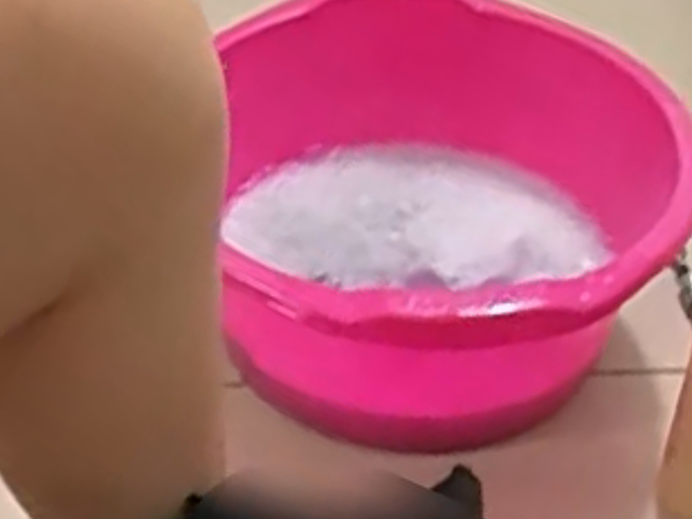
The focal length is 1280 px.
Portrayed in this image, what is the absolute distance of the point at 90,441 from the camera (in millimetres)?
517

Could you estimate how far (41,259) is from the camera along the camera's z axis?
439 mm

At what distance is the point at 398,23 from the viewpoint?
1053 mm

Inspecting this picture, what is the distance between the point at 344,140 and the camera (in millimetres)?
1112

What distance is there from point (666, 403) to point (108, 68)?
67.0 centimetres

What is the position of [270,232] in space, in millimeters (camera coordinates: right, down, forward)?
(-61, -22, 1039)

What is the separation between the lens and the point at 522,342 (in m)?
0.769

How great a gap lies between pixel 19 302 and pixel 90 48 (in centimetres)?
10.0

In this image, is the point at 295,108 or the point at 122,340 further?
the point at 295,108

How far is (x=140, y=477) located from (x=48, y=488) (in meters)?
0.038

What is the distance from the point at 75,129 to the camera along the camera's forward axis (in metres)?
0.412

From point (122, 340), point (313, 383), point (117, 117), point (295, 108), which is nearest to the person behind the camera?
point (117, 117)

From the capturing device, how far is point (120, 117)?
1.368ft

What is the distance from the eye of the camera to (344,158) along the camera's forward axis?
108.1 centimetres

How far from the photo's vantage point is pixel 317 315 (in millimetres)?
783

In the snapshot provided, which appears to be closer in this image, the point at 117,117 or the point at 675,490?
the point at 117,117

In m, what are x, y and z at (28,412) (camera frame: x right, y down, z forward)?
(-0.126, 0.061, 0.509)

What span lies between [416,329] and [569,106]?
332 millimetres

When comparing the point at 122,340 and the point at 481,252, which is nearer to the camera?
the point at 122,340

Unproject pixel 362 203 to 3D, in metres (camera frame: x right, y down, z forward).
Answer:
(0.014, -0.046, 1.067)

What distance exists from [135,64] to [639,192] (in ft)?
2.145

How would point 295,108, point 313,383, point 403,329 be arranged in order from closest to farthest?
point 403,329
point 313,383
point 295,108

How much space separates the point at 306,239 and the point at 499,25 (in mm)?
231
